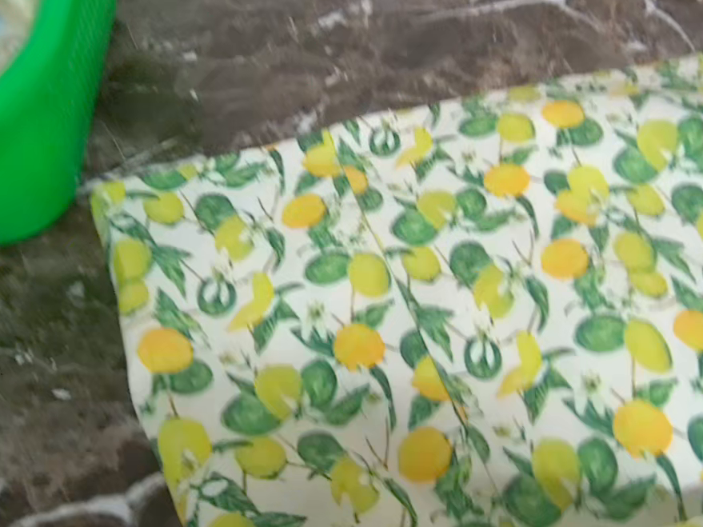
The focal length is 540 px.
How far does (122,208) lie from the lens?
28.8 cm

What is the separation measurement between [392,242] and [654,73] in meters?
0.213

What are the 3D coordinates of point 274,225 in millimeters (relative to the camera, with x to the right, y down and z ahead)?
(-39, -18, 282)

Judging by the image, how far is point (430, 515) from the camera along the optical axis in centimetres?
21.0

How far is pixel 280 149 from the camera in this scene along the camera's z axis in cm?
31.1

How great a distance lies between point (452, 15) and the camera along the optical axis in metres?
0.376

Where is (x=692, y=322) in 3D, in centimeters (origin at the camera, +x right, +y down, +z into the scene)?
(16.0, 2.6, 24.4)

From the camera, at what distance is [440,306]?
0.834 feet

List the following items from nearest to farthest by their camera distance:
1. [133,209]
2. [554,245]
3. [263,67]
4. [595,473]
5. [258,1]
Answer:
[595,473] < [554,245] < [133,209] < [263,67] < [258,1]

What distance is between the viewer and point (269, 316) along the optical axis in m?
0.256

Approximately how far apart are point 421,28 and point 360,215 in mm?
158

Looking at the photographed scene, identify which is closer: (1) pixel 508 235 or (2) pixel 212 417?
(2) pixel 212 417

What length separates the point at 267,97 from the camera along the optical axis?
0.338 metres

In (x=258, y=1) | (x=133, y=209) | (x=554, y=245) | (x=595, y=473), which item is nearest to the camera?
(x=595, y=473)

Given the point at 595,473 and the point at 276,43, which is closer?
the point at 595,473

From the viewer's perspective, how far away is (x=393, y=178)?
29.5 cm

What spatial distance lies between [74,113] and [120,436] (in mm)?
153

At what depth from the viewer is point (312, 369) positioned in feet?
0.795

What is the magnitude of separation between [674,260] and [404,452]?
0.534 ft

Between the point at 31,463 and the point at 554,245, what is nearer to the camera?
the point at 31,463

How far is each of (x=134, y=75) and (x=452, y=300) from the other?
0.240 metres

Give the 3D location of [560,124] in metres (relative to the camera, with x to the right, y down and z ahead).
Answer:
(0.118, -0.072, 0.302)

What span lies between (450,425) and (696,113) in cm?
21.5
